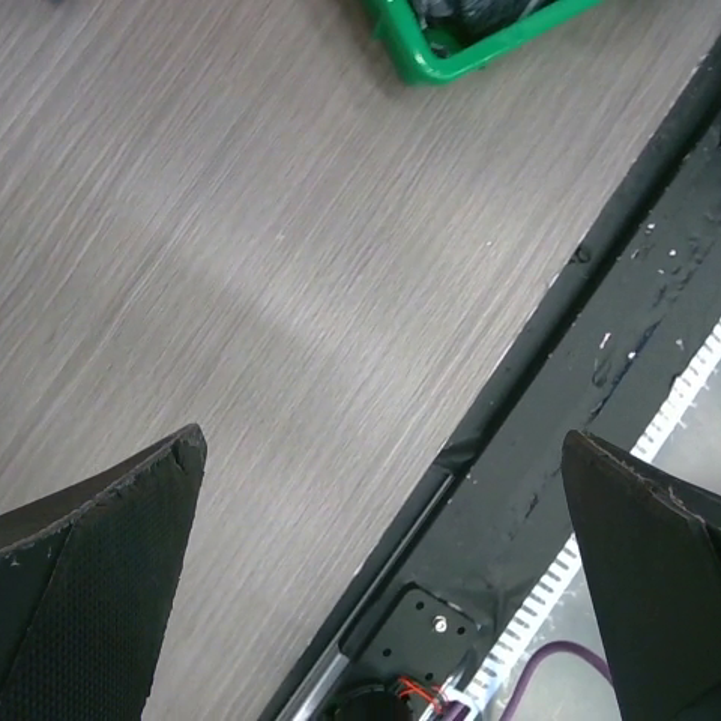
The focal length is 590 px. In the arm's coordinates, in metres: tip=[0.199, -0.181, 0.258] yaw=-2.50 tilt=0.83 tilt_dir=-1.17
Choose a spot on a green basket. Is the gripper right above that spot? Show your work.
Green basket: pixel (398, 30)
Where the gripper would land: (296, 362)
Error right in the image ≈ 0.051 m
Error up in the image ≈ 0.188 m
Image right, in the arm's axes = (cos(yaw), sin(yaw)) = (cos(-2.50), sin(-2.50)) = (-0.801, -0.598)
Image up, in the arm's axes = (-sin(yaw), cos(yaw)) = (0.598, -0.801)
Move = error right * image right + error up * image up = 0.051 * (-0.801, -0.598) + 0.188 * (0.598, -0.801) = (0.072, -0.181) m
New position = tip + move = (0.199, -0.181) + (0.072, -0.181) = (0.271, -0.362) m
Length of the move = sqrt(0.072^2 + (-0.181)^2) = 0.195 m
Lined up (within 0.02 m)? 0.195 >= 0.02, so no
